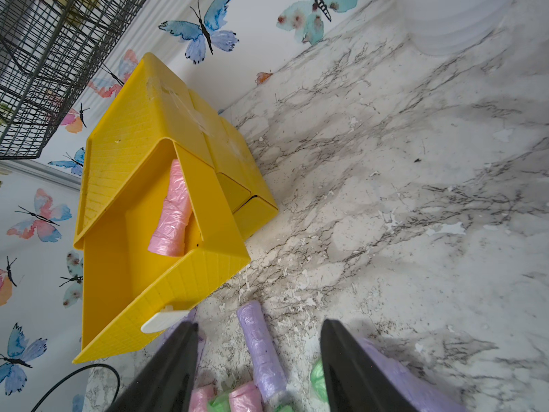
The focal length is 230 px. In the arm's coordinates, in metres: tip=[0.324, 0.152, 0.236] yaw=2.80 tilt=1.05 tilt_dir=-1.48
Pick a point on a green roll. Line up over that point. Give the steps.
Green roll: pixel (316, 385)
Spot straight below the gripper: (372, 328)
Gap right in the image ≈ -0.061 m
Gap up in the image ≈ -0.053 m
Image right, in the arm's axes = (cos(yaw), sin(yaw)) = (cos(2.80), sin(2.80)) = (-0.942, 0.335)
Image up, in the arm's axes = (-sin(yaw), cos(yaw)) = (-0.335, -0.942)
Move = gap right × image right + gap up × image up = -0.061 × (-0.942, 0.335) + (-0.053) × (-0.335, -0.942) = (0.075, 0.029) m
New position = tip + move = (0.324, 0.152) + (0.075, 0.029) = (0.399, 0.181) m
Length of the move = √(0.075² + 0.029²) = 0.080 m
Lined up before the move (within 0.02 m)? 0.080 ≥ 0.02, so no
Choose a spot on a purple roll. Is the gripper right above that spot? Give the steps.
Purple roll: pixel (270, 381)
Spot straight below the gripper: (372, 328)
Gap right in the image ≈ -0.120 m
Gap up in the image ≈ -0.056 m
Image right, in the arm's axes = (cos(yaw), sin(yaw)) = (cos(2.80), sin(2.80)) = (-0.942, 0.335)
Image up, in the arm's axes = (-sin(yaw), cos(yaw)) = (-0.335, -0.942)
Move = gap right × image right + gap up × image up = -0.120 × (-0.942, 0.335) + (-0.056) × (-0.335, -0.942) = (0.132, 0.013) m
New position = tip + move = (0.324, 0.152) + (0.132, 0.013) = (0.456, 0.165) m
Length of the move = √(0.132² + 0.013²) = 0.133 m
Lined up (within 0.02 m)? 0.133 ≥ 0.02, so no
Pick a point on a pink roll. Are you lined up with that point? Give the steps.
Pink roll: pixel (167, 241)
Spot straight below the gripper: (372, 328)
Gap right in the image ≈ -0.149 m
Gap up in the image ≈ 0.076 m
Image right, in the arm's axes = (cos(yaw), sin(yaw)) = (cos(2.80), sin(2.80)) = (-0.942, 0.335)
Image up, in the arm's axes = (-sin(yaw), cos(yaw)) = (-0.335, -0.942)
Move = gap right × image right + gap up × image up = -0.149 × (-0.942, 0.335) + 0.076 × (-0.335, -0.942) = (0.115, -0.122) m
New position = tip + move = (0.324, 0.152) + (0.115, -0.122) = (0.439, 0.030) m
Length of the move = √(0.115² + (-0.122)²) = 0.168 m
Lined up (within 0.02 m)? 0.168 ≥ 0.02, so no
